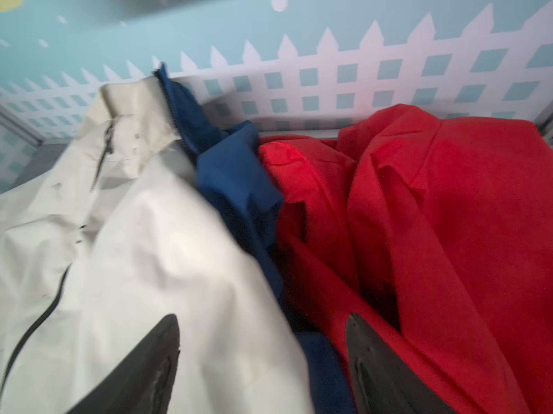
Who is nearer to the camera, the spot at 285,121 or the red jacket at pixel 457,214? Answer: Of the spot at 285,121 and the red jacket at pixel 457,214, the camera is closer to the red jacket at pixel 457,214.
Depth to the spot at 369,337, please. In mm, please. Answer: Measured from the camera, the spot at 369,337 is 81 mm away.
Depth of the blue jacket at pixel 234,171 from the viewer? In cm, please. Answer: The camera sees the blue jacket at pixel 234,171 at a depth of 18.0 cm.
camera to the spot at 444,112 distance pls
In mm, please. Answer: Measured from the camera, the spot at 444,112 is 415 mm away.
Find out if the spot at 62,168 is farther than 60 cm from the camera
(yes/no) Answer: No
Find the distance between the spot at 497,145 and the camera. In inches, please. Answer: From the viewpoint of this photo, the spot at 497,145 is 6.3 in away.
